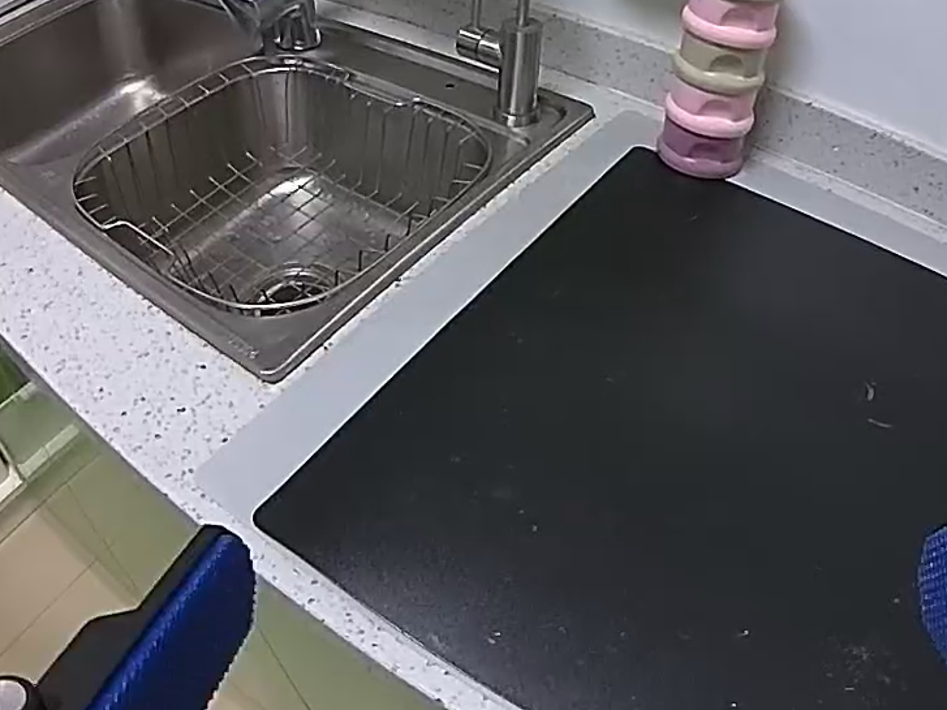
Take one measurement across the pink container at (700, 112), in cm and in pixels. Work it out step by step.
Real span ≈ 7.4 cm
Edges: (664, 104), (754, 120)
Apparent span = sqrt((754 - 664)^2 + (120 - 104)^2) = 91 px
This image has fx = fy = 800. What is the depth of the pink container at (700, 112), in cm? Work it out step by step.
Distance = focal length * real span / apparent span = 800 * 7.4 / 91 = 65.1 cm
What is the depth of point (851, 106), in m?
0.651
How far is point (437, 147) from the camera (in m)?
0.712
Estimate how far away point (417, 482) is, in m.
0.418
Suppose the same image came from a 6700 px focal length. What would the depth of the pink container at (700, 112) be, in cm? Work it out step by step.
Distance = focal length * real span / apparent span = 6700 * 7.4 / 91 = 544.8 cm
